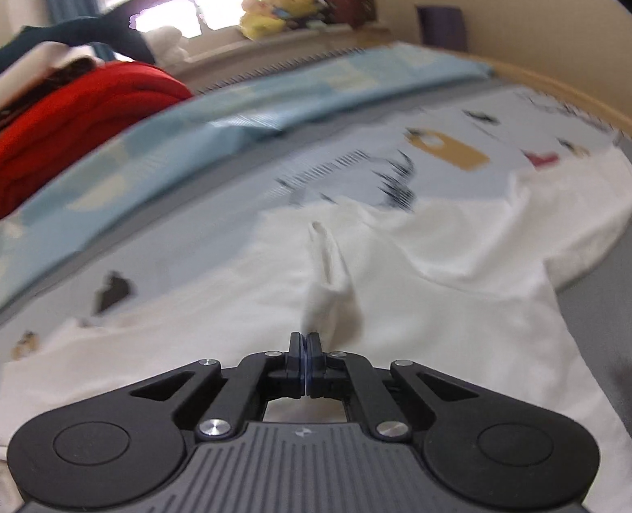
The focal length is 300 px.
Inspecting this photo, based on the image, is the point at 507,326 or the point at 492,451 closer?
the point at 492,451

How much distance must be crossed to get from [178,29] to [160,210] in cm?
101.2

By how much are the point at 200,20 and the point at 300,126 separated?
1714mm

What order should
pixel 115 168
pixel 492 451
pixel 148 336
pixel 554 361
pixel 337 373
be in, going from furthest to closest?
pixel 115 168 → pixel 148 336 → pixel 554 361 → pixel 337 373 → pixel 492 451

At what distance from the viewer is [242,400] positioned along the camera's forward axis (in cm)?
7.1

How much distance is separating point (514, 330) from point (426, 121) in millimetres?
387

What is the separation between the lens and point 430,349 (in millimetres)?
174

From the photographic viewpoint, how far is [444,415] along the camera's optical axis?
6.1 cm

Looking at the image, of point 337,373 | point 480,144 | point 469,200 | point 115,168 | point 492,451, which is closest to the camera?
point 492,451

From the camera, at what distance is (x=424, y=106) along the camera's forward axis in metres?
0.497

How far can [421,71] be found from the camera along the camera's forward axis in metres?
0.646

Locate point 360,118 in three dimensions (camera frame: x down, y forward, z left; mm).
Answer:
(-234, 474, -76)

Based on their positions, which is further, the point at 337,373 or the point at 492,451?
the point at 337,373

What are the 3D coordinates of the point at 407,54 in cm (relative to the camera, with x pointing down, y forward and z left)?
(-61.9, 74.6, -27.8)

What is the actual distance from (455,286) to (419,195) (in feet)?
0.401

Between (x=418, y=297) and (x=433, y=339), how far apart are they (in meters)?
0.034

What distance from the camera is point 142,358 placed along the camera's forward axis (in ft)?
0.609

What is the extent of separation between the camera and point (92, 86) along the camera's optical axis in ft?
1.318

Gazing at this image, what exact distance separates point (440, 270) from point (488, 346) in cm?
7.3

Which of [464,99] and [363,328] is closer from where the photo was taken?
[363,328]

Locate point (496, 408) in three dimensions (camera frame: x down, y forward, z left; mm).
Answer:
(38, 60, -46)

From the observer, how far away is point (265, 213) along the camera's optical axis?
31.3cm

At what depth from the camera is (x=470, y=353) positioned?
0.167 m
